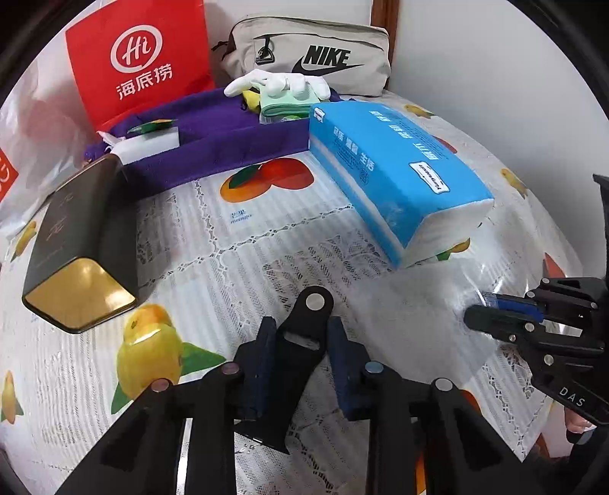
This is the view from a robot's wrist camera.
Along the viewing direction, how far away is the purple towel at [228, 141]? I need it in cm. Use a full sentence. From the look of it, the purple towel at [228, 141] is 18.3 cm from the camera.
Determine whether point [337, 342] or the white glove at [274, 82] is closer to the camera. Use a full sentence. Comparing how far point [337, 342] and the white glove at [274, 82] are from the camera, the nearer is point [337, 342].
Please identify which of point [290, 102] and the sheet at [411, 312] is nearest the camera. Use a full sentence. Of point [290, 102] and the sheet at [411, 312], the one in front from the camera's view is the sheet at [411, 312].
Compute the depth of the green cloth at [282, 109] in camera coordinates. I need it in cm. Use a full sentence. The green cloth at [282, 109] is at a depth of 21.3 cm.
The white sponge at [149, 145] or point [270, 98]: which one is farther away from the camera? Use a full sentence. Of the white sponge at [149, 145] and point [270, 98], the one with the larger depth is point [270, 98].
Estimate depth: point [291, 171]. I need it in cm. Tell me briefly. Point [291, 171] appears at a camera distance of 20.4 cm.
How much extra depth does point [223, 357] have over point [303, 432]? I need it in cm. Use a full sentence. Point [223, 357] is farther from the camera than point [303, 432] by 2.1 cm.
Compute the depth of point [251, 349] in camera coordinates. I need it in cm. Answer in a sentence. The distance between the camera and point [251, 349] comes out to 9.1 cm.
